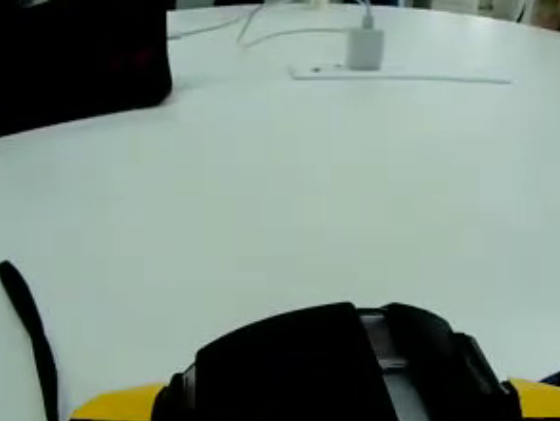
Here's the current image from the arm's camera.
The distance from the camera to the point at x=60, y=190 is 28 centimeters.
Taking the point at x=234, y=303 as the reference, the point at x=329, y=221 is farther away by 5 centimeters.
The point at x=440, y=245 is at a depth of 22 centimeters.
When the point at x=165, y=316 and the point at x=335, y=205 are compared by distance to the camera, the closer is the point at x=165, y=316.
